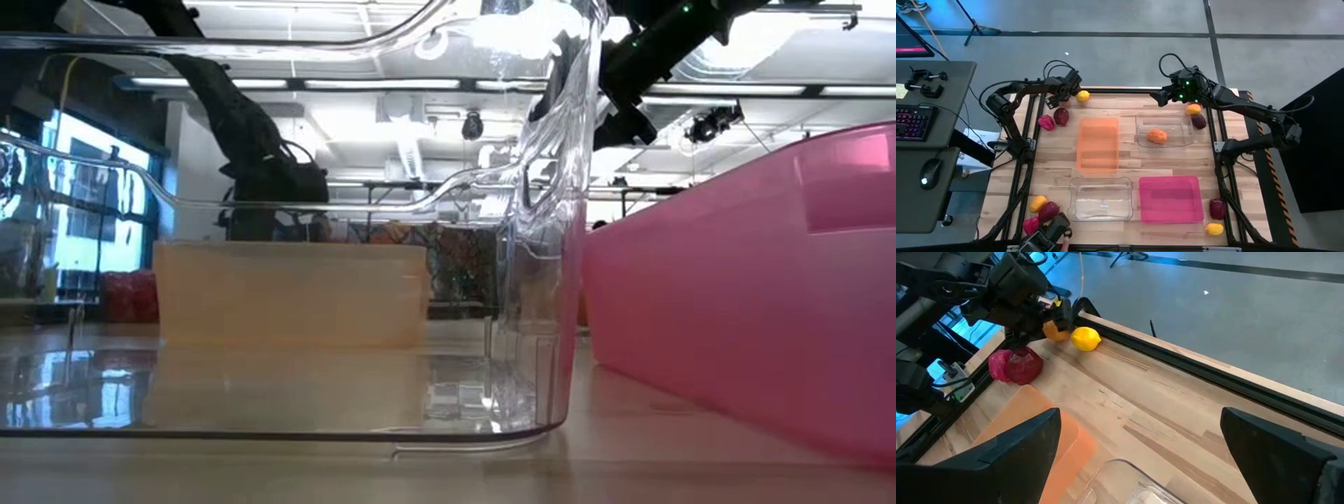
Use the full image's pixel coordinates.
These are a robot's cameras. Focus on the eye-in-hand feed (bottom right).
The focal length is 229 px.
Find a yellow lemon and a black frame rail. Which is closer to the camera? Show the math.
Yellow lemon: at (1085, 339), depth ~ 49.4 cm
Black frame rail: at (1197, 363), depth ~ 38.6 cm
Comparison: 38.6 < 49.4
Closer: black frame rail
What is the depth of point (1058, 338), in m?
0.557
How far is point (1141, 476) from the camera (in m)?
0.337
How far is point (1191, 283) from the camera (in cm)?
181.0
